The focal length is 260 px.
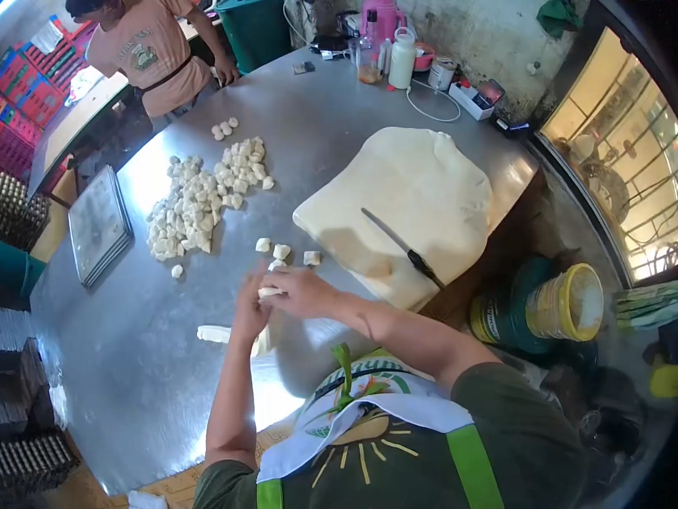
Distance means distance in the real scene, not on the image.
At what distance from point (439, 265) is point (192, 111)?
3.709 ft

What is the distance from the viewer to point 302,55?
964 mm

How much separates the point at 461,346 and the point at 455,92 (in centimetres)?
102.4

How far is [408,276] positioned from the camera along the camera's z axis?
0.645m

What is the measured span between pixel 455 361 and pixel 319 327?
366 mm

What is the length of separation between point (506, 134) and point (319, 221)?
0.875 meters

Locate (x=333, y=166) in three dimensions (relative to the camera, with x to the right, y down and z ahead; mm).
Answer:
(-14, -278, 790)

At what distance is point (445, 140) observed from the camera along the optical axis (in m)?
0.773

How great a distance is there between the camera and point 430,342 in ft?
1.216

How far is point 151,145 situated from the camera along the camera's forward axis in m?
0.828

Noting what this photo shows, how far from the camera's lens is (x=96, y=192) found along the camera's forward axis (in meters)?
0.719

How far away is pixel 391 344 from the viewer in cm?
39.5

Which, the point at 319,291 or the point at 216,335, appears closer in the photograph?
the point at 319,291

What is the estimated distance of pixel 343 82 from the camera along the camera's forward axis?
91.7cm

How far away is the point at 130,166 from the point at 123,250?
0.408 meters

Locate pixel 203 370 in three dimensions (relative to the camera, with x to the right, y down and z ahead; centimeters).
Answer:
(-36.1, 31.9, 58.9)

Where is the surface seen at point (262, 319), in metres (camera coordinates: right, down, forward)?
(-0.146, 0.125, 0.475)

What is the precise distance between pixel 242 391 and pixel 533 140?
129.3cm

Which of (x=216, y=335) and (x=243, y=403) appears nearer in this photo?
(x=243, y=403)

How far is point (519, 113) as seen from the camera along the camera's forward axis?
0.746 meters
